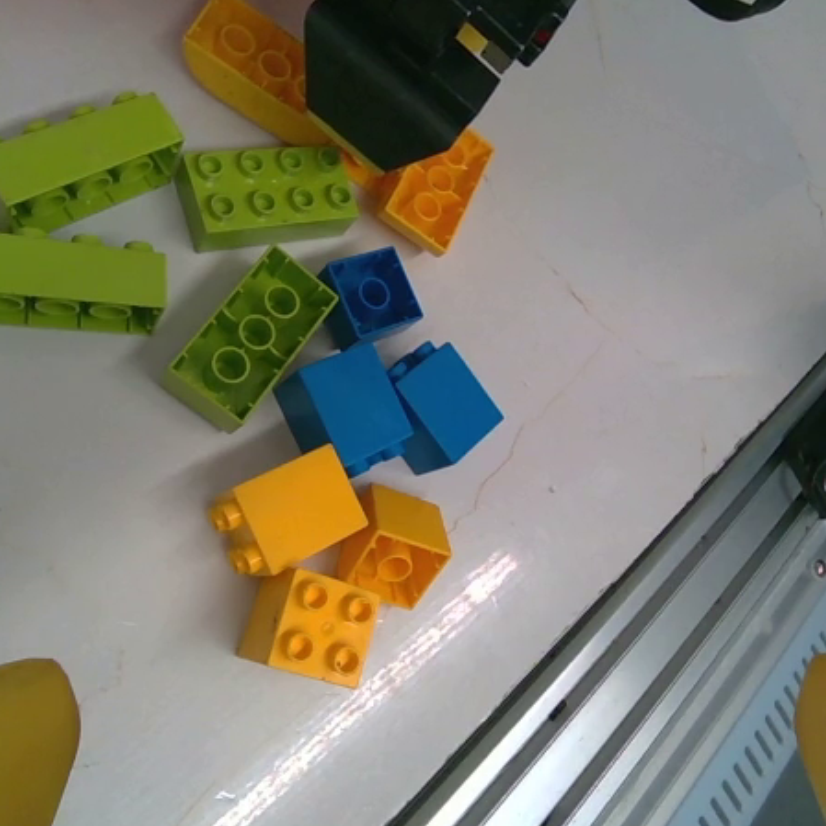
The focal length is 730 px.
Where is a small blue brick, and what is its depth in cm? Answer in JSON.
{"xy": [451, 409], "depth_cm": 27.7}
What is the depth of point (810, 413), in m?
0.43
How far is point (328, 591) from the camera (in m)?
0.23
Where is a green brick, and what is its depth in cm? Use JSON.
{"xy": [22, 278], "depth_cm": 21.5}
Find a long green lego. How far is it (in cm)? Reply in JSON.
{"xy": [263, 324], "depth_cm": 26.0}
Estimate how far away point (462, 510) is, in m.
0.31
